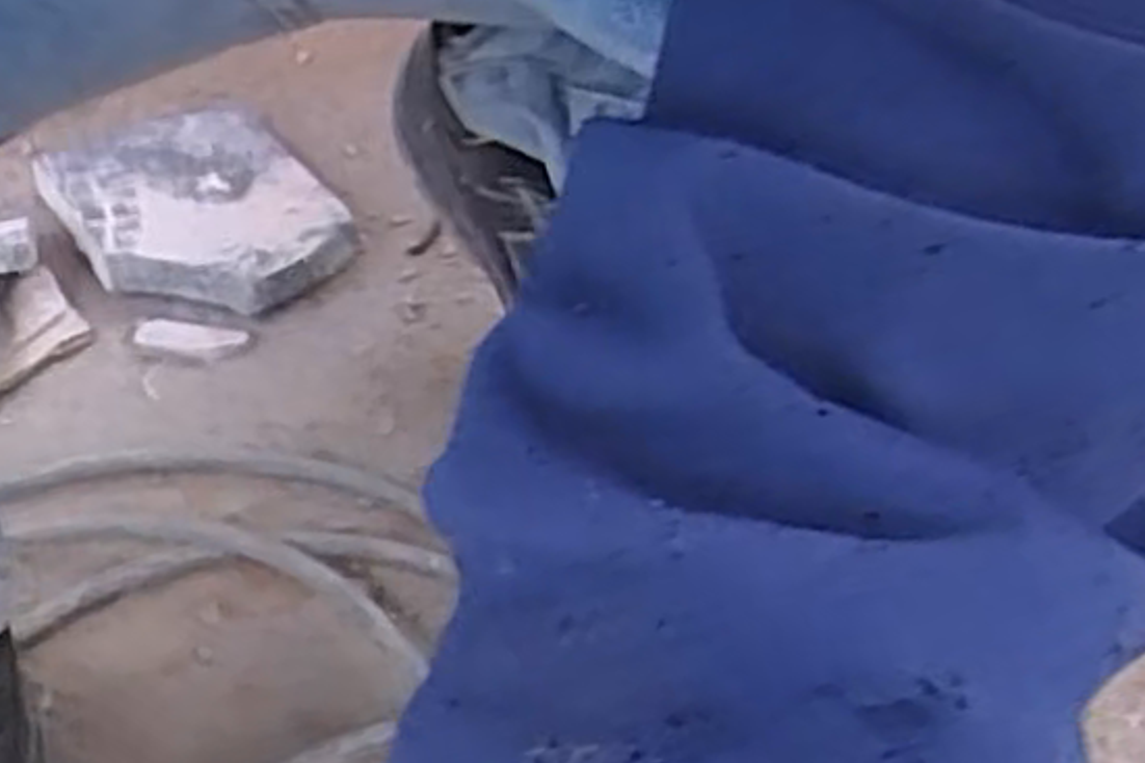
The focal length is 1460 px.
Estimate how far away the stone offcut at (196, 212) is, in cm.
71.9
